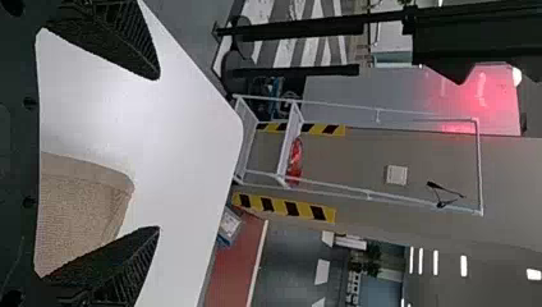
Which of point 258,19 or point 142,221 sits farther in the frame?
point 258,19

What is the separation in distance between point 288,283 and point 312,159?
2.664m

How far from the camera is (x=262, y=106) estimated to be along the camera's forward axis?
94.48 inches

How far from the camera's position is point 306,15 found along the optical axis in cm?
365.6

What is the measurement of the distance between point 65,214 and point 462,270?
20.625 feet

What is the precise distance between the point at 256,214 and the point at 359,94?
1357mm

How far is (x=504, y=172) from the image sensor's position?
1621 mm

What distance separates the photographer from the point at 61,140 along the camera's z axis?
229mm

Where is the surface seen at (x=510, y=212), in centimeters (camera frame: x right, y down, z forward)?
(134.3, 34.0, 153.6)

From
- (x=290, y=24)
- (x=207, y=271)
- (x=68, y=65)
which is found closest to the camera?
(x=68, y=65)

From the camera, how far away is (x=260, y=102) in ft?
7.901

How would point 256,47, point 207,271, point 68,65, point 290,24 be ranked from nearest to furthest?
1. point 68,65
2. point 290,24
3. point 207,271
4. point 256,47

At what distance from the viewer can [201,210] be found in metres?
0.420

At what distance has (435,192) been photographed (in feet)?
5.561

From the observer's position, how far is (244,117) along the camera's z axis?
6.857 feet

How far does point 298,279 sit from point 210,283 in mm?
2993

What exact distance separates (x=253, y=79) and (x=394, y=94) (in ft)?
3.633

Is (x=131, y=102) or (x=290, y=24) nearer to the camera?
(x=131, y=102)

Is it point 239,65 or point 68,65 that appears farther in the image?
point 239,65

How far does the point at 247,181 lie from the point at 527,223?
1.706m

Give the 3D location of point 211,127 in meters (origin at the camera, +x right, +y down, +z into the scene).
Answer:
(-0.091, -0.038, 0.425)

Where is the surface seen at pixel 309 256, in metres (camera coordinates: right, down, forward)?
(0.738, 1.979, 5.250)

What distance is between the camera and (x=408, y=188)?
5.802ft
